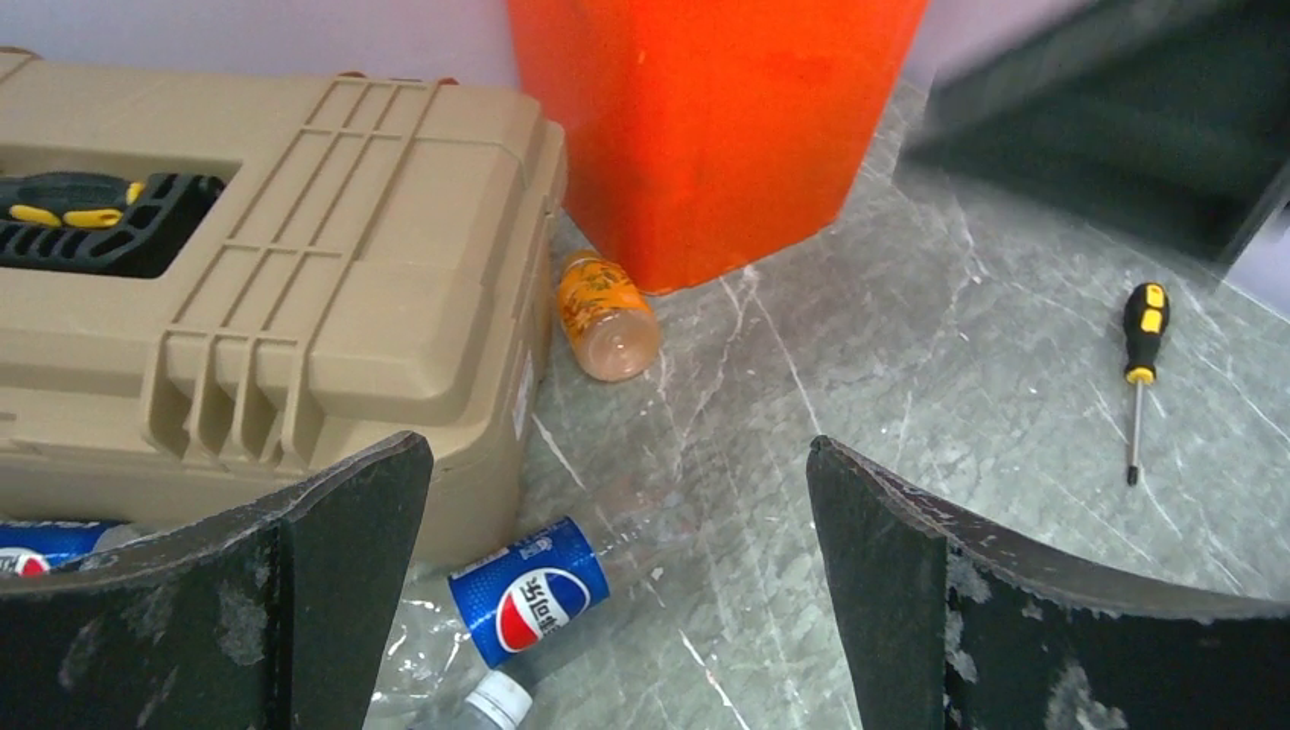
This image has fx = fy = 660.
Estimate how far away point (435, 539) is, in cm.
35.7
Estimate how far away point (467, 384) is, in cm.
26.4
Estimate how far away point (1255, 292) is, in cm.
62.1
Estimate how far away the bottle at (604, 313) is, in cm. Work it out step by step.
Real span ≈ 5.9 cm
Endpoints: (566, 333), (641, 295)
Apparent span = √((641 - 566)² + (333 - 295)²) = 84 px
Depth = focal length · real span / apparent span = 660 · 5.9 / 84 = 46.4 cm
